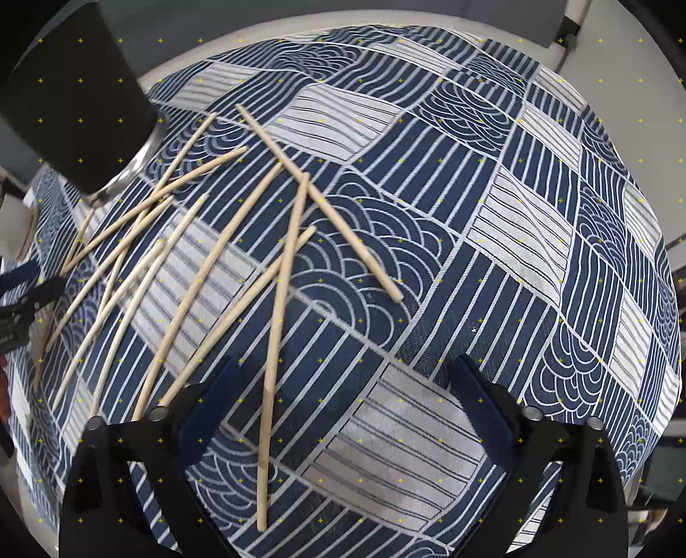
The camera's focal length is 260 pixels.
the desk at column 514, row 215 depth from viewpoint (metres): 0.133
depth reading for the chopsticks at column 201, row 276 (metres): 0.126
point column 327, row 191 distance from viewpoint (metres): 0.138
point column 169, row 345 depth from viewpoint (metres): 0.117
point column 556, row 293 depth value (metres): 0.120
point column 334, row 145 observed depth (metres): 0.147
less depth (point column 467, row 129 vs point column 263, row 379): point column 263, row 379
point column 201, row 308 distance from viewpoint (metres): 0.122
